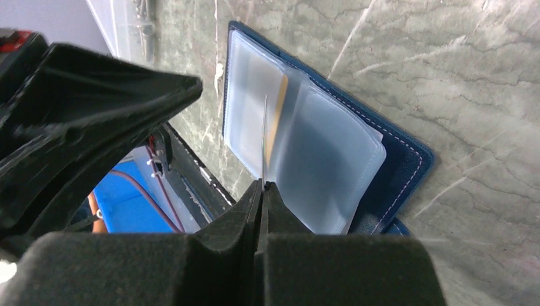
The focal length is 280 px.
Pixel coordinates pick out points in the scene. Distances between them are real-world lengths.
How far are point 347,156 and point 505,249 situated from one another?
0.071m

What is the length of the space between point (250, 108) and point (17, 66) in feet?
0.418

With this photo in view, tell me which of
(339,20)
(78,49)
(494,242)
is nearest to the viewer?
(494,242)

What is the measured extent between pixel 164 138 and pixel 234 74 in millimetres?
250

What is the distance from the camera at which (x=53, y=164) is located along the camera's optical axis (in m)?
0.120

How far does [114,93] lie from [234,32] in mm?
90

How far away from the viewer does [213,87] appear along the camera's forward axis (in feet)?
0.834

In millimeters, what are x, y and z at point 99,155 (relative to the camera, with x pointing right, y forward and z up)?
(-92, 143, -2)

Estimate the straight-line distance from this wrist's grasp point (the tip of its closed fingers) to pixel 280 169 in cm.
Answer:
4.2

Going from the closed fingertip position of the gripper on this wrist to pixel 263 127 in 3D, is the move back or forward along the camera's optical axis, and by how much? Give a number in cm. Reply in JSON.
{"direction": "forward", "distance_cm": 4.6}

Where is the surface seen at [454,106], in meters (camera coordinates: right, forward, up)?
(0.066, 0.100, 0.017)

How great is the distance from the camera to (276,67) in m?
0.166

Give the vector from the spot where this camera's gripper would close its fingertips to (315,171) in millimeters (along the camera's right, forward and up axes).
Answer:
(29, 12, 7)

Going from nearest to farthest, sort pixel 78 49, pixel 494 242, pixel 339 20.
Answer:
1. pixel 494 242
2. pixel 339 20
3. pixel 78 49

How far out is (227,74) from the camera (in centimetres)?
21.9

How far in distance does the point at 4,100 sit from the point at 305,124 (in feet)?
0.464

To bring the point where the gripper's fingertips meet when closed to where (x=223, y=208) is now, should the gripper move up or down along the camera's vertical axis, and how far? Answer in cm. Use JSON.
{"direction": "down", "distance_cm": 4.7}

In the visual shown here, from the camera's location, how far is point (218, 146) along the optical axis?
283 mm

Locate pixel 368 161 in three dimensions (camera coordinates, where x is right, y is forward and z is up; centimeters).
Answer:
(4.4, 13.1, -0.5)

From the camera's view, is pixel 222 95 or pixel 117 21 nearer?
pixel 222 95

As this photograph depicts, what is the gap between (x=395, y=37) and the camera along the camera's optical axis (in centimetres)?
11.1

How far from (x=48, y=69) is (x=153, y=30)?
0.232 m

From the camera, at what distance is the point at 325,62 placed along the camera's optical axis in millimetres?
142

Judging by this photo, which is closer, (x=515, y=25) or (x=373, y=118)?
(x=515, y=25)

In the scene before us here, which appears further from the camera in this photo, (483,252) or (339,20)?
(339,20)

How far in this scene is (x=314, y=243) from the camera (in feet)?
0.106

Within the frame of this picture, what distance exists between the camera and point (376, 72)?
122 millimetres
